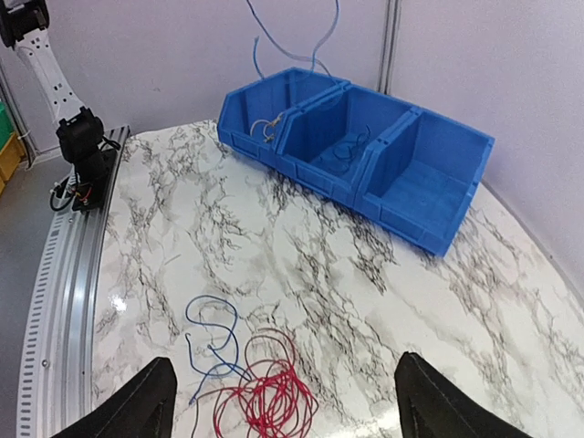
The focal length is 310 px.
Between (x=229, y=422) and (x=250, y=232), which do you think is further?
(x=250, y=232)

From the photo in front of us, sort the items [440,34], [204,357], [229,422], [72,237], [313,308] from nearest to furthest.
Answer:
[229,422] < [204,357] < [313,308] < [72,237] < [440,34]

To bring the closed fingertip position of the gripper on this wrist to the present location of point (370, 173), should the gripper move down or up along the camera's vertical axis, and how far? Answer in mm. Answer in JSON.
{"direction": "up", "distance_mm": 111}

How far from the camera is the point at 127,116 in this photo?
2.391 ft

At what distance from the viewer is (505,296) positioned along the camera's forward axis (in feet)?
1.199

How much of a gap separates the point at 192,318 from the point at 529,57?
0.665m

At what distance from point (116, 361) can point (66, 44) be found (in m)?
0.706

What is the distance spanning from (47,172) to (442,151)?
2.872ft

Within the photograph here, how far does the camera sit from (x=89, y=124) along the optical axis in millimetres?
480

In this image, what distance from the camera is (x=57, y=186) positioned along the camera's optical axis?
565 mm

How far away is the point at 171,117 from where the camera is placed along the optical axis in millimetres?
766

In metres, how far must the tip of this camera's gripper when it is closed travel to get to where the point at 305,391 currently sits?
0.247

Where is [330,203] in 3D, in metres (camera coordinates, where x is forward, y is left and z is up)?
(0.506, -0.075, 0.021)

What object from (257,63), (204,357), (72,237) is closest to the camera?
(204,357)

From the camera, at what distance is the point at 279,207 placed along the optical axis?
502mm

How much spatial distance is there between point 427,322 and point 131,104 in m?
0.796

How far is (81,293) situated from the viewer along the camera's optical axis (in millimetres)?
386

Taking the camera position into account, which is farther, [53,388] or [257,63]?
[257,63]

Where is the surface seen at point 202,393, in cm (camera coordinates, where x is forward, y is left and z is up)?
(29.8, 9.0, -19.2)

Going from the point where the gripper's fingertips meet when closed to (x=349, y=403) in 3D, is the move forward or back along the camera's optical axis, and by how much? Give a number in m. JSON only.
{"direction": "forward", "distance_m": 0.194}

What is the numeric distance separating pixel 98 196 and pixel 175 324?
32.2 cm

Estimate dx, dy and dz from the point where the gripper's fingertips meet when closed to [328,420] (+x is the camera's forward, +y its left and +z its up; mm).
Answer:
(183, -45, -158)

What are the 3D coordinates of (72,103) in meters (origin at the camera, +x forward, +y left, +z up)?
(0.452, 0.380, 0.203)

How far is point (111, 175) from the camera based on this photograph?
1.908 ft

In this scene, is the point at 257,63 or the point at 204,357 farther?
the point at 257,63

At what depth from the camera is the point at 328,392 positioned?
0.298 m

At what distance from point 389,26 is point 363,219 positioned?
0.603 meters
